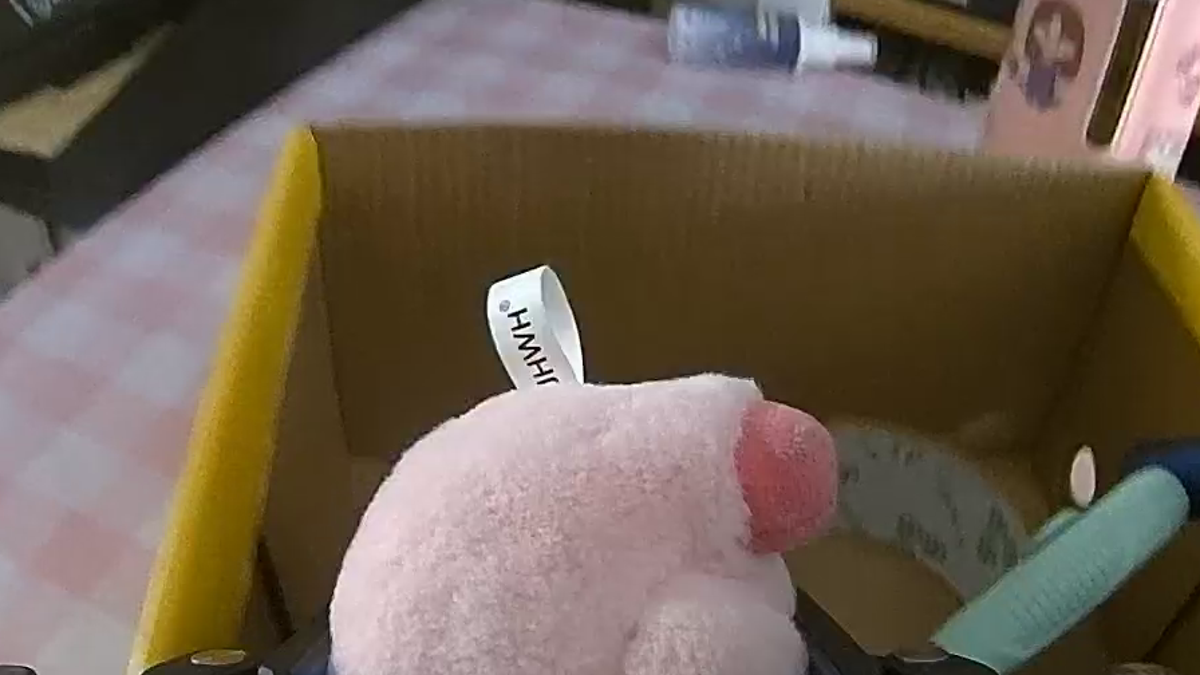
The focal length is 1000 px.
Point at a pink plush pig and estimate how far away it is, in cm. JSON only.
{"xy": [573, 597], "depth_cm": 10.7}
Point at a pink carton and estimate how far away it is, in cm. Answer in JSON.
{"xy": [1116, 48], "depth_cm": 29.7}
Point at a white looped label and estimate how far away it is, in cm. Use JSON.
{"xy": [536, 336], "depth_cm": 13.7}
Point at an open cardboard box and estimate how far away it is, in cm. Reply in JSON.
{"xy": [707, 236], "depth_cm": 25.3}
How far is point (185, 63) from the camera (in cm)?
46.1
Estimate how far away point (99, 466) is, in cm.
29.4
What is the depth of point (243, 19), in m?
0.48
